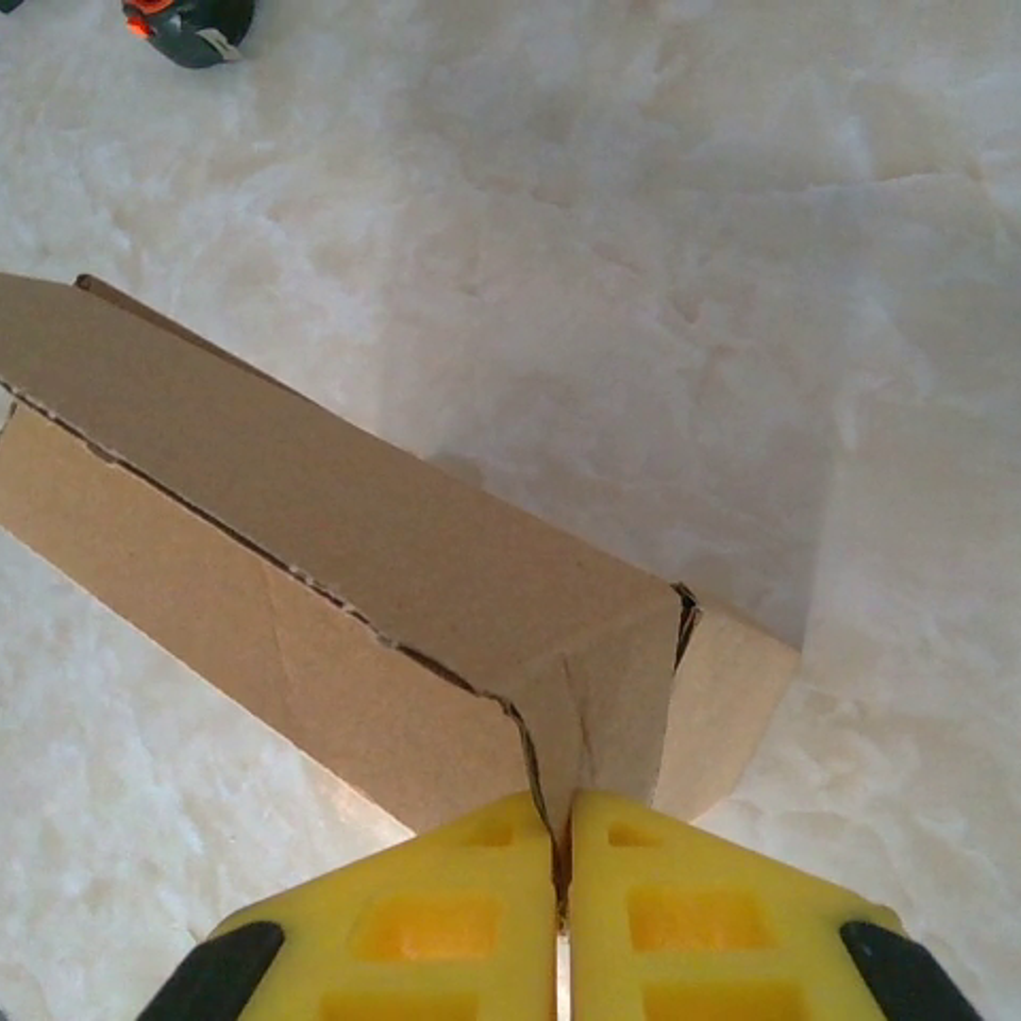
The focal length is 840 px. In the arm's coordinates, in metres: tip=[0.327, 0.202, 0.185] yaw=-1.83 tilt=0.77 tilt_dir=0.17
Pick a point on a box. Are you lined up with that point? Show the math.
Box: at (456, 654)
Where the gripper would land if lowered straight down: (772, 765)
Error right in the image ≈ -0.004 m
Error up in the image ≈ 0.019 m
Image right, in the arm's axes = (cos(yaw), sin(yaw)) = (cos(-1.83), sin(-1.83)) = (-0.256, -0.967)
Image up, in the arm's axes = (-sin(yaw), cos(yaw)) = (0.967, -0.256)
Move = error right * image right + error up * image up = -0.004 * (-0.256, -0.967) + 0.019 * (0.967, -0.256) = (0.019, -0.001) m
Goal = tip + move = (0.327, 0.202) + (0.019, -0.001) = (0.346, 0.201) m
Length of the move = sqrt(0.019^2 + (-0.001)^2) = 0.019 m
Lined up (within 0.02 m)? 0.019 < 0.02, so yes
